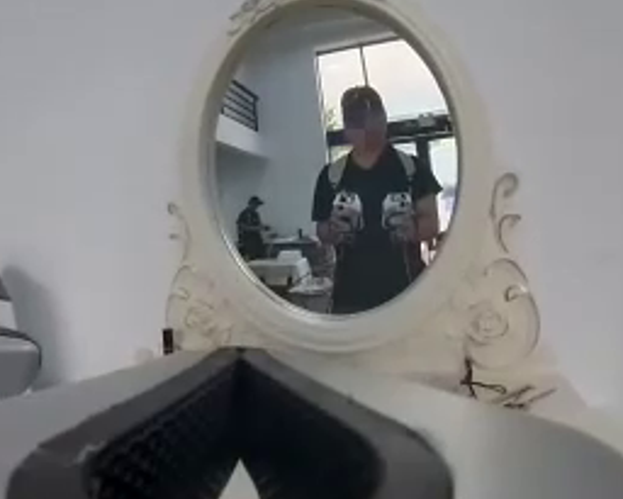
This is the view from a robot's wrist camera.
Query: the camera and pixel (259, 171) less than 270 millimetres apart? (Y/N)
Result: N.
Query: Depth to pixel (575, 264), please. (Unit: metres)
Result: That's 0.545 metres.
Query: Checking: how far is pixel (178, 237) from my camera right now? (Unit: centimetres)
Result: About 69.1 centimetres from the camera.
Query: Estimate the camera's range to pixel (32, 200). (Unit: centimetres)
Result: Maybe 80.5 centimetres.
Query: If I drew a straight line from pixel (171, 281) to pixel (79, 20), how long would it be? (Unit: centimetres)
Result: The distance is about 72.5 centimetres.
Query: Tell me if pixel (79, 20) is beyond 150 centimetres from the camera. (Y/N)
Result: N.
